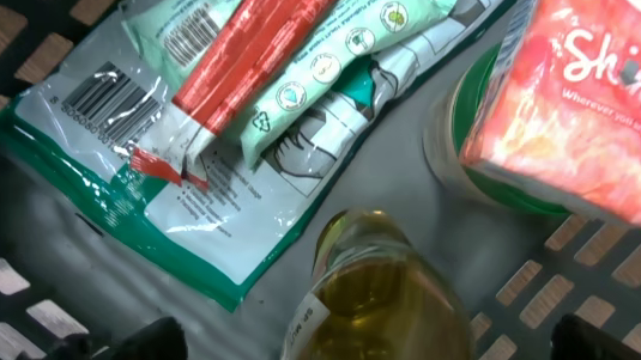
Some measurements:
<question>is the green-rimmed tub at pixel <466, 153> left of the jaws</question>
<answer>no</answer>
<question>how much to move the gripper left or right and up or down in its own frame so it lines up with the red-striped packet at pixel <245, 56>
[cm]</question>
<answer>5 centimetres left and 6 centimetres up</answer>
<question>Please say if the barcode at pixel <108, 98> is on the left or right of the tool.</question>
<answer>left</answer>
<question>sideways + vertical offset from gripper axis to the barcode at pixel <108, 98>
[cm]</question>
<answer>12 centimetres left and 4 centimetres up</answer>
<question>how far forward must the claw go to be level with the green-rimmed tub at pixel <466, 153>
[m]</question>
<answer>0.03 metres</answer>
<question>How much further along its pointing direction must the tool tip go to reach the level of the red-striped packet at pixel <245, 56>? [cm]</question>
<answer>10 centimetres</answer>
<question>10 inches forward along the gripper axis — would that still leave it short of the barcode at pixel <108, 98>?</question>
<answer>no</answer>
